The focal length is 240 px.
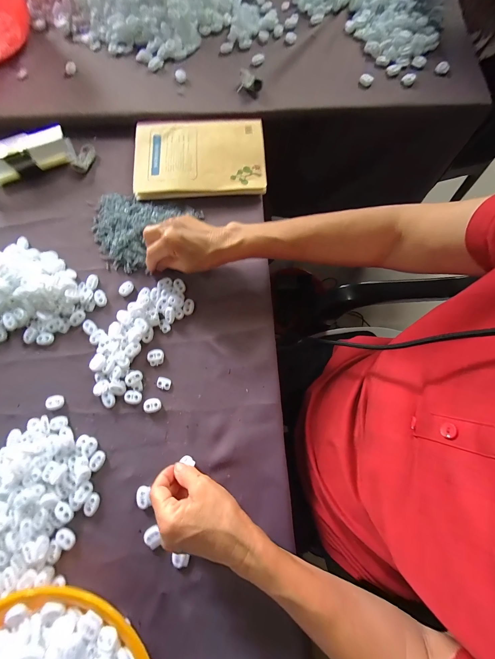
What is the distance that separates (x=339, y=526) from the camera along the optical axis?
310 millimetres

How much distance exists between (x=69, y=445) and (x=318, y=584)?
313 mm

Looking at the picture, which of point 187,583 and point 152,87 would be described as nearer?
point 187,583

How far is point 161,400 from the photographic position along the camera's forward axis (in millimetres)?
318

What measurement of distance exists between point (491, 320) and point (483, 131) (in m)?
0.581

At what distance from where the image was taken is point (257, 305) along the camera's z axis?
35.9 cm

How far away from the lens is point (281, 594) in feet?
0.685

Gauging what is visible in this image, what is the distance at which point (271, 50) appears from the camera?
47.2 centimetres

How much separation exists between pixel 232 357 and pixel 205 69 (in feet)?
1.686

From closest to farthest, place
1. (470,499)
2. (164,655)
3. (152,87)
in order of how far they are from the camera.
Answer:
(470,499) → (164,655) → (152,87)

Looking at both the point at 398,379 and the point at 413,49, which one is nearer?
the point at 398,379

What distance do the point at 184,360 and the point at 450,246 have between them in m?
0.325

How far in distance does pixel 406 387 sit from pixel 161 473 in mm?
290

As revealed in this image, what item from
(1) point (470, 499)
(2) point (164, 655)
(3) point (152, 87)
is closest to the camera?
(1) point (470, 499)

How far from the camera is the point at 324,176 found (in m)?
0.559

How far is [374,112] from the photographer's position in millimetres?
448

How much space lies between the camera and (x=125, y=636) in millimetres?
228

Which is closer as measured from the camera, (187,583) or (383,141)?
(187,583)

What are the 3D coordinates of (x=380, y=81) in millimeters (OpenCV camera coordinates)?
(230, -433, 457)

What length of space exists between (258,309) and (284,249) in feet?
0.290

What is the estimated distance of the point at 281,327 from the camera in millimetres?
857

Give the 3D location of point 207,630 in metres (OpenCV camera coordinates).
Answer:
(-0.044, 0.329, 0.252)

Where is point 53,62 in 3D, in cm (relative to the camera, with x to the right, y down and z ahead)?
(-36.4, -49.5, 46.0)
